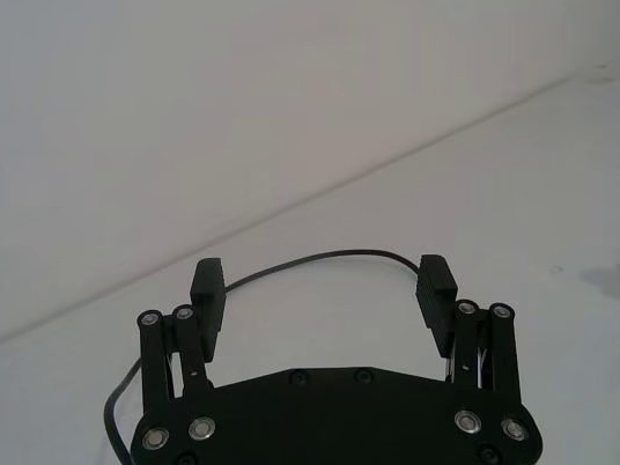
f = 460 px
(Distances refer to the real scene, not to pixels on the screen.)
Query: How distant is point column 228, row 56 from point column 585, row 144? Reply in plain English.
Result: The Euclidean distance from point column 585, row 144 to point column 228, row 56 measures 43.4cm.
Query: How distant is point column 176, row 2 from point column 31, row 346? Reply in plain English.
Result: The Euclidean distance from point column 31, row 346 to point column 176, row 2 measures 30.7cm.
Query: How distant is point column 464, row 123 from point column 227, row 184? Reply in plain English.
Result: The Euclidean distance from point column 227, row 184 to point column 464, row 123 measures 36.7cm.
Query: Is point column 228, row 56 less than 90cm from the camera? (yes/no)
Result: Yes.
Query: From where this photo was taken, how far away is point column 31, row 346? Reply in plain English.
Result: The camera is separated from point column 31, row 346 by 36.2cm.
